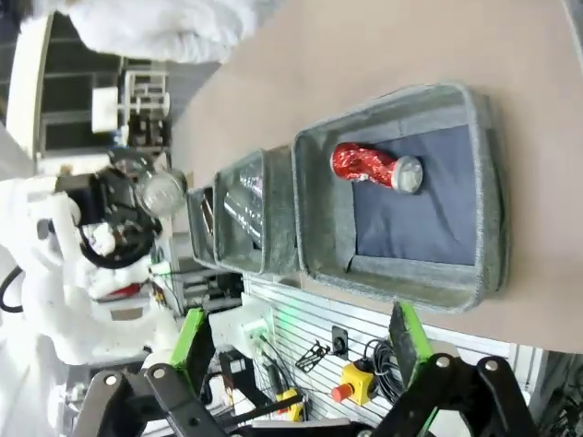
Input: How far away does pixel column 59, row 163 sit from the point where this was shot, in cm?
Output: 468.7 centimeters
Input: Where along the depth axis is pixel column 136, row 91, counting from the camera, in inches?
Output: 192.1 inches
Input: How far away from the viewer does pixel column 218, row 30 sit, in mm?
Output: 964 millimeters
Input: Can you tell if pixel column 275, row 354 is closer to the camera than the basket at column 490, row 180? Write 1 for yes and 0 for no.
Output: 0
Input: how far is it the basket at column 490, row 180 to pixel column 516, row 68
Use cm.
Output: 13.3 centimeters
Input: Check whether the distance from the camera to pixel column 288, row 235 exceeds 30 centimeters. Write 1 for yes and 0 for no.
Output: 1
